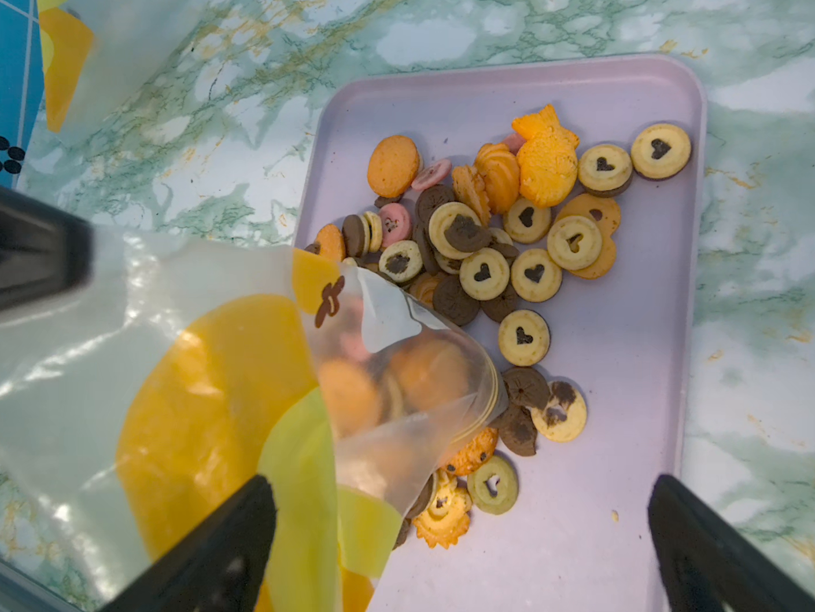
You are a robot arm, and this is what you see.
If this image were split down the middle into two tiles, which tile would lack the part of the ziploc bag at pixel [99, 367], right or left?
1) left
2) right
2)
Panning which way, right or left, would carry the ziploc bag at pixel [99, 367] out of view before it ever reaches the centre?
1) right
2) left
1)
